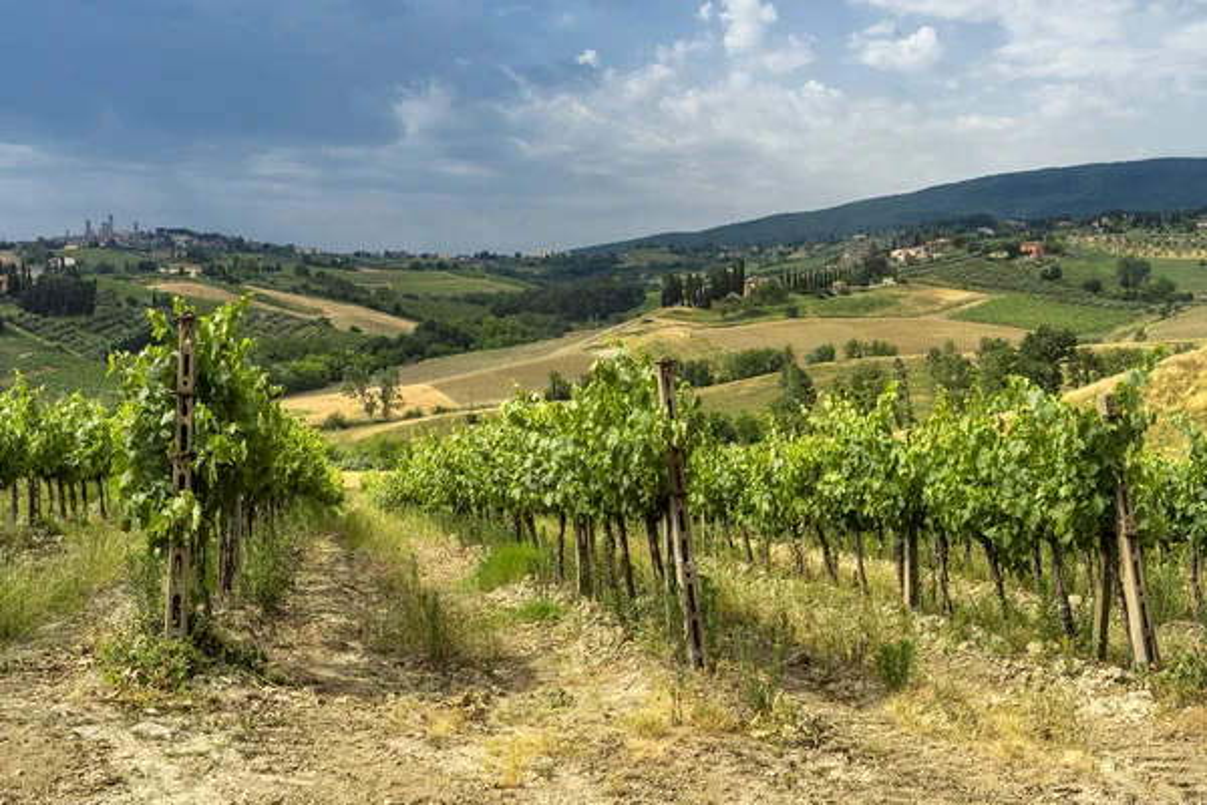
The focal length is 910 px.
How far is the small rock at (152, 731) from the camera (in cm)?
625.0
